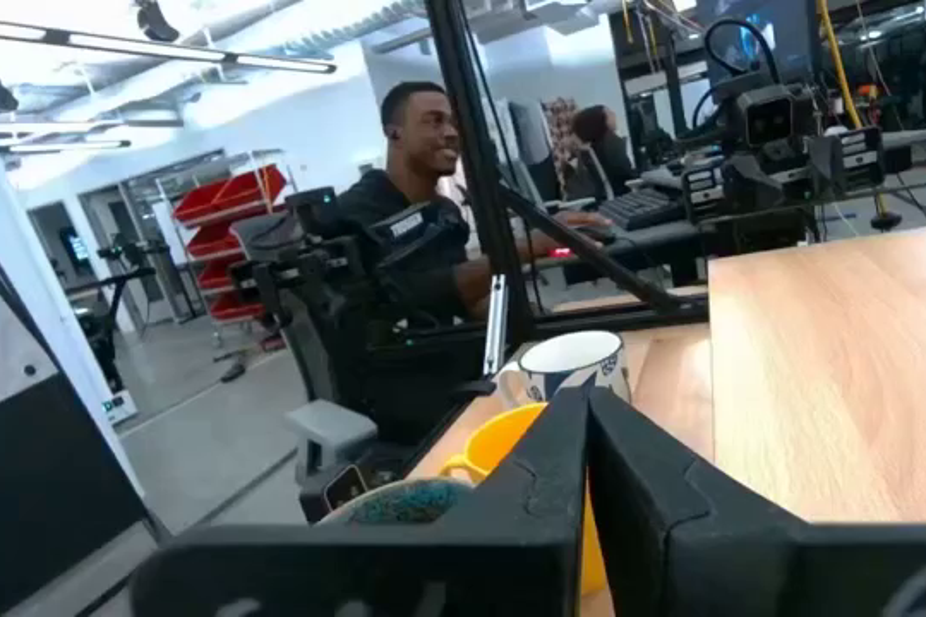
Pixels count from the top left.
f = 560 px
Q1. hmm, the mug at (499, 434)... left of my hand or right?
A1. left

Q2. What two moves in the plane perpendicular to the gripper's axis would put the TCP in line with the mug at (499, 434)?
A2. Left by 3.6 centimeters, down by 15.5 centimeters

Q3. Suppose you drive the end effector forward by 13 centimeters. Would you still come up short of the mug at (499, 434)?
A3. Yes

